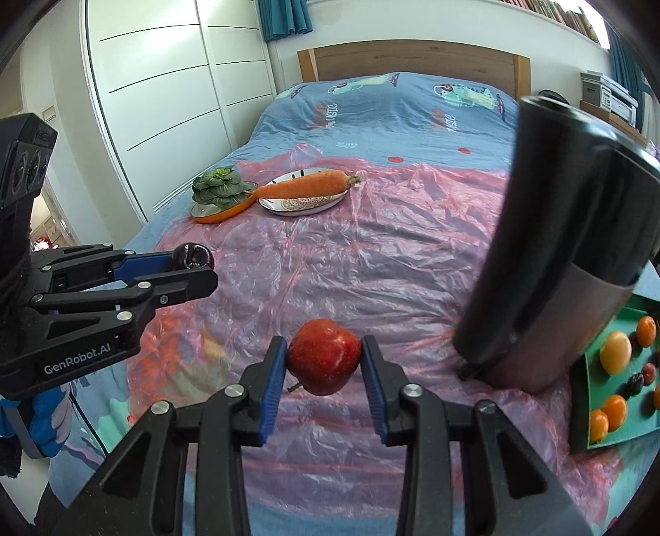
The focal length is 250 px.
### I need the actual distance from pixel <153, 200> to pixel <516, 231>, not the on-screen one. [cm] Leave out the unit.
123

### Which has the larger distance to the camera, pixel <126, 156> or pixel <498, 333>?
pixel <126, 156>

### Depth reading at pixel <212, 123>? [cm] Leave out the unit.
111

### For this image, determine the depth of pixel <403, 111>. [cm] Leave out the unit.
85

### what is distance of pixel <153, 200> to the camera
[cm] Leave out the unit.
92

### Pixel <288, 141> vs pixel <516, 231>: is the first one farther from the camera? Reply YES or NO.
YES.

